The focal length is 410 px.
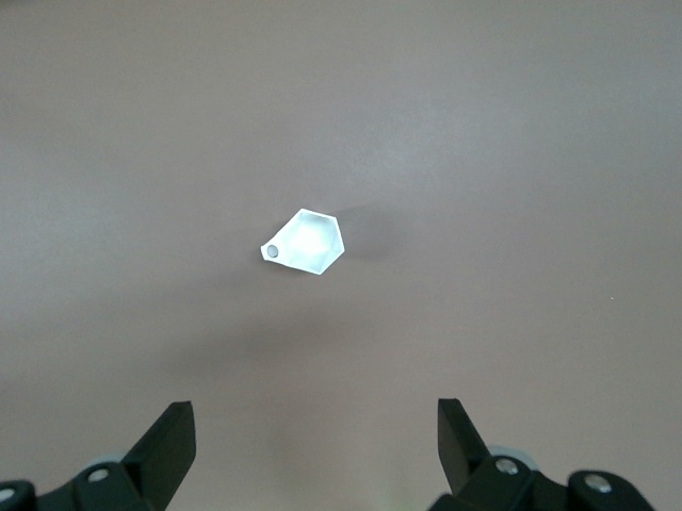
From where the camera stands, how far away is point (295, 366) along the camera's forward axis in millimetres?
652

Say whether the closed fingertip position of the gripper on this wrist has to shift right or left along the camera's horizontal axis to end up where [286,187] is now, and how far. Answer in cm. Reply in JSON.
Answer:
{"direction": "left", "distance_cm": 7.6}

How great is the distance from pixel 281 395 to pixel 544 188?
0.51 meters

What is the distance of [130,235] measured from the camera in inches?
24.87

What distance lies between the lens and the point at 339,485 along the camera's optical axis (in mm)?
673

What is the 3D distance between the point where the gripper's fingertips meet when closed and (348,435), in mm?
551

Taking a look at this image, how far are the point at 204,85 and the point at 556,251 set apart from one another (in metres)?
0.58

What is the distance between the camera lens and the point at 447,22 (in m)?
0.59

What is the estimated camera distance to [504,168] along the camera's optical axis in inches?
24.01

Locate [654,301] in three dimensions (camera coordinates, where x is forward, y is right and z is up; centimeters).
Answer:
(62.6, 47.7, -6.9)

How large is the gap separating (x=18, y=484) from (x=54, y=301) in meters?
0.65

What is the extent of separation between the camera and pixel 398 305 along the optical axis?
0.64 m

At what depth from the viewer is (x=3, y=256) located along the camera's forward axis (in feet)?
2.08

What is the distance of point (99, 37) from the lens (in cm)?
60.1

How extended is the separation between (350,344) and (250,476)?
275 millimetres

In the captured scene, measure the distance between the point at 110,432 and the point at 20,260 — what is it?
307 mm

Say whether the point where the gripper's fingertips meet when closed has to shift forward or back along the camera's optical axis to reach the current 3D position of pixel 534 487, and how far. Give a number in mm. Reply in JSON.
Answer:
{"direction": "back", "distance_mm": 60}

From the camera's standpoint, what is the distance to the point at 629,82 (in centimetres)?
59.1

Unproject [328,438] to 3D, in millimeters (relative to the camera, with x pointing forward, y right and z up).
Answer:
(665, -24, -293)

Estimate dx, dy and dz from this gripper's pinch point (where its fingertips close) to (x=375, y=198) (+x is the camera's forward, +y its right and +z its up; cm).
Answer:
(45.6, 5.9, 14.8)

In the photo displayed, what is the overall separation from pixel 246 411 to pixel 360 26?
24.14 inches

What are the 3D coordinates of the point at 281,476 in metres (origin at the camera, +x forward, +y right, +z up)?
(0.670, -0.101, -0.359)
